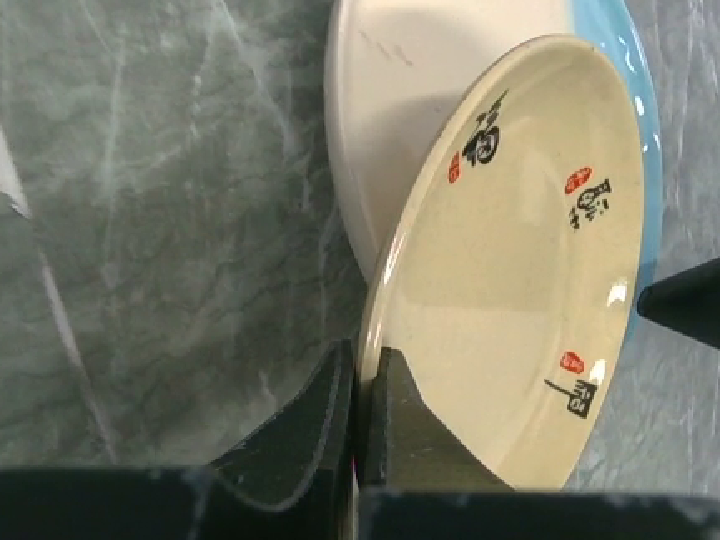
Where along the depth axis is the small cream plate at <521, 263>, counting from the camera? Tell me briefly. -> The small cream plate at <521, 263> sits 20.2 cm from the camera.
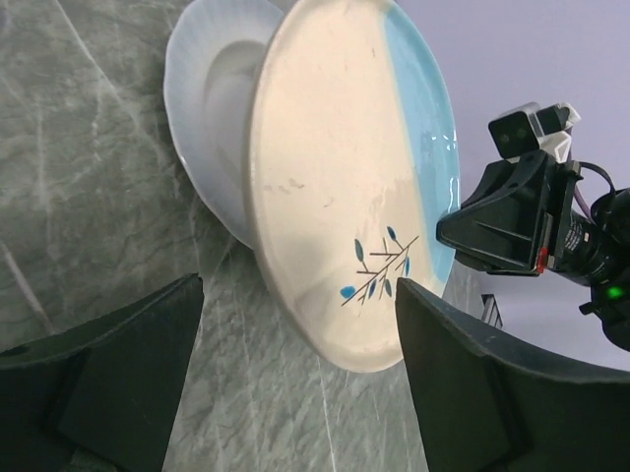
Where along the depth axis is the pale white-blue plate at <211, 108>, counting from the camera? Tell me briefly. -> The pale white-blue plate at <211, 108> sits 24.7 cm from the camera.
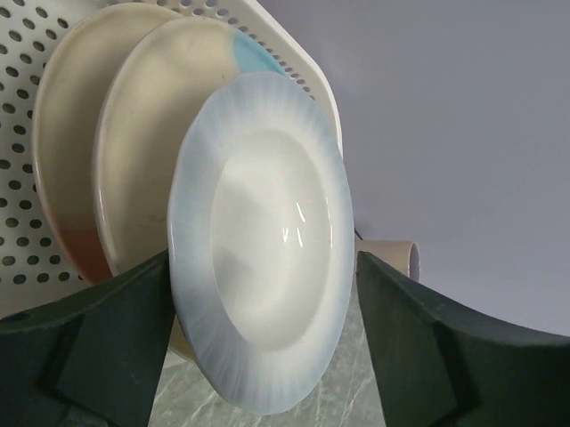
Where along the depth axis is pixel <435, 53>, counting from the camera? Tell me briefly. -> Pixel <435, 53> sits 30.0 cm from the camera.
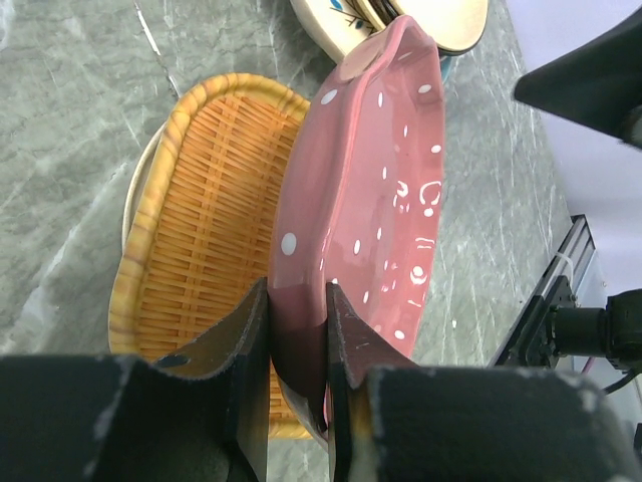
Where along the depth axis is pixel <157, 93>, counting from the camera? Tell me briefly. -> Pixel <157, 93> sits 22.3 cm from the camera.
